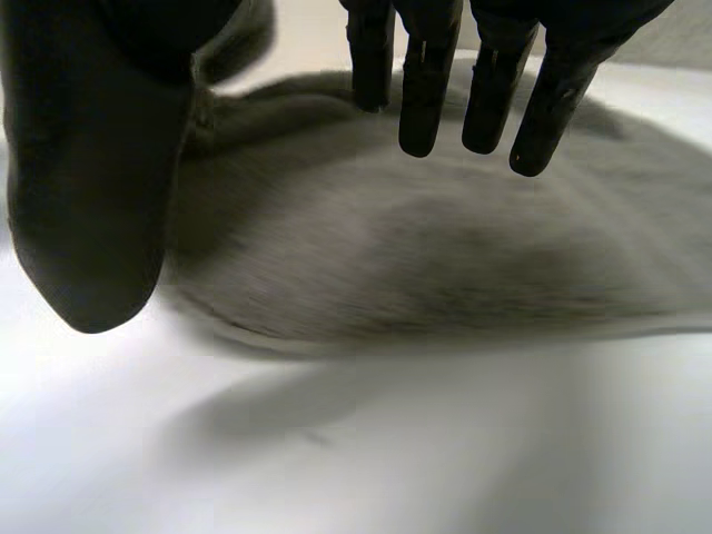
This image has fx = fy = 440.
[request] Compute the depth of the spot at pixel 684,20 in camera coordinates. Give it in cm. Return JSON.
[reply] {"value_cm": 55.5}
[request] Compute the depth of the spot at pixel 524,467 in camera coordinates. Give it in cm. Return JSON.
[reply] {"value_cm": 11.1}
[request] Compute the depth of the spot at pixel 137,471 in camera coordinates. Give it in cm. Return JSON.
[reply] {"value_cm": 11.4}
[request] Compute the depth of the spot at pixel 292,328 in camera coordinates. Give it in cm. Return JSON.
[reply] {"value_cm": 15.4}
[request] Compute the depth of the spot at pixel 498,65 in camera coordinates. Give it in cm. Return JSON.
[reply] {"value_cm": 11.9}
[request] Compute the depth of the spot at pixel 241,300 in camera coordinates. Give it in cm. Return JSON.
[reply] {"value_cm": 16.7}
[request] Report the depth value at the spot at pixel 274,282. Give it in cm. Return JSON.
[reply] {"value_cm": 17.5}
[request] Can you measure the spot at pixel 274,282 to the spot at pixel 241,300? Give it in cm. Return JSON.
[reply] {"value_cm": 1.5}
